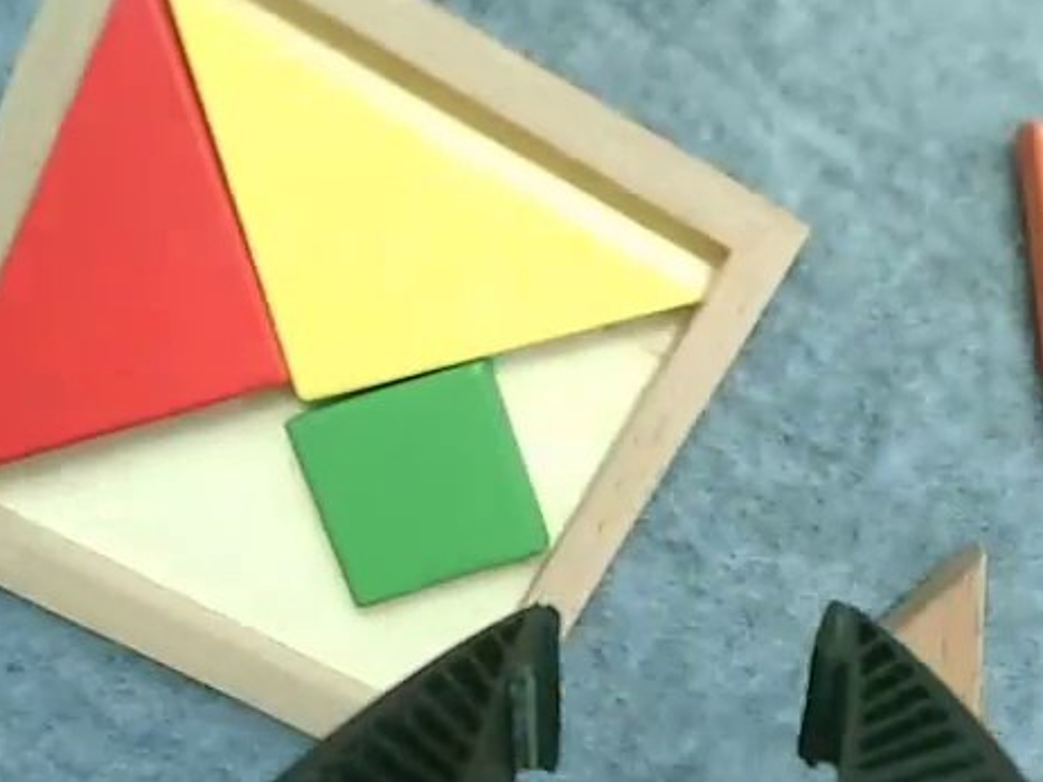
Input: If the items were numbered upward starting from the bottom of the picture, which of the yellow triangle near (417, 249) or the green square gets the larger number?
Output: the yellow triangle
Input: Which side of the photo, bottom or top, should a crop start from so that the yellow triangle disappears before the green square?
Output: top
